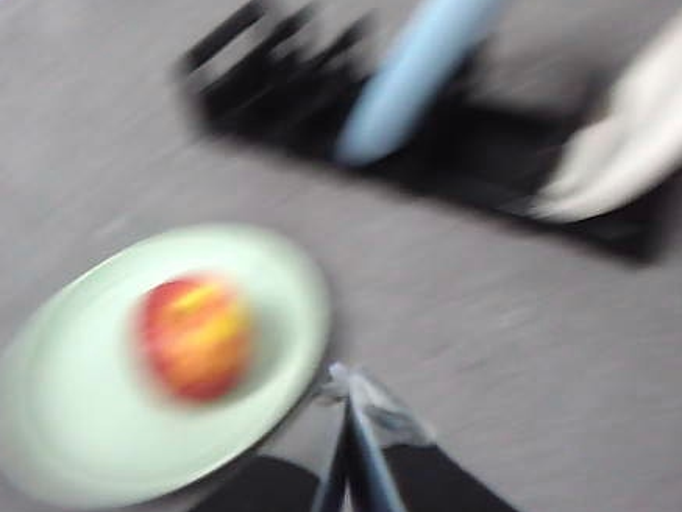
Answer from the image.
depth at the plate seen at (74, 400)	46.1 cm
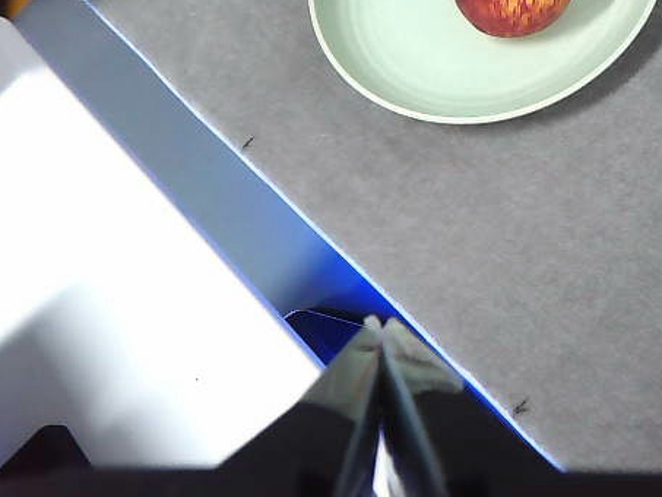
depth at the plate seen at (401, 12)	39.4 cm
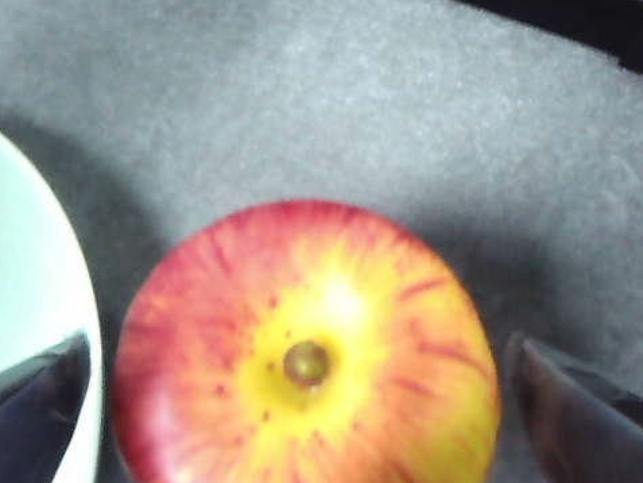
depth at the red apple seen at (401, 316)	9.7 cm
